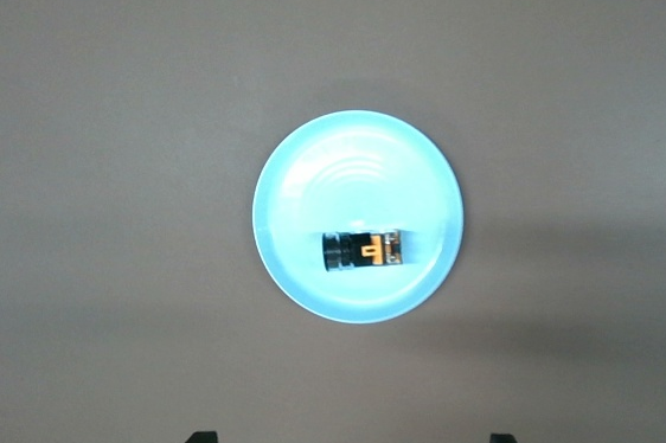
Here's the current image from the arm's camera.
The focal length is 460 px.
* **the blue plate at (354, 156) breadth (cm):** 18.6
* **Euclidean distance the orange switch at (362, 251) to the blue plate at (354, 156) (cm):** 8.5
